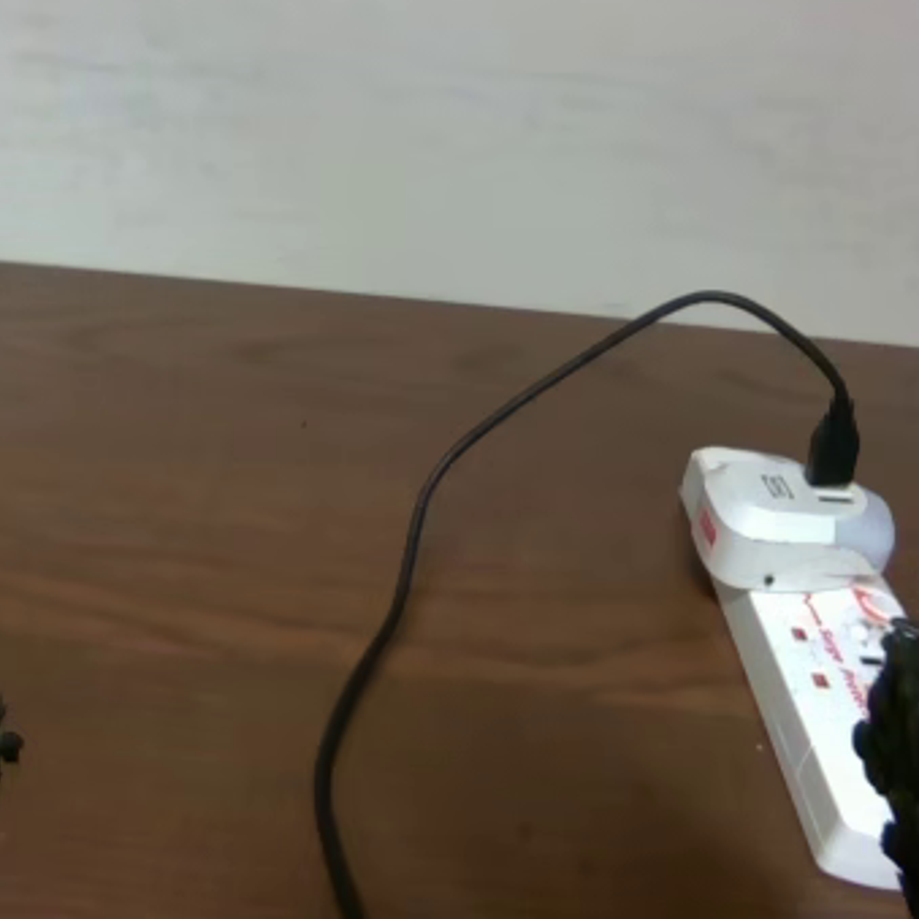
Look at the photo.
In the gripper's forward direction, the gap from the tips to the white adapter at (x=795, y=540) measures 20.3 cm.
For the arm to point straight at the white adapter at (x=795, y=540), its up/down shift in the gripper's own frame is 10.0 cm down.
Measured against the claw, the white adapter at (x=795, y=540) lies right.
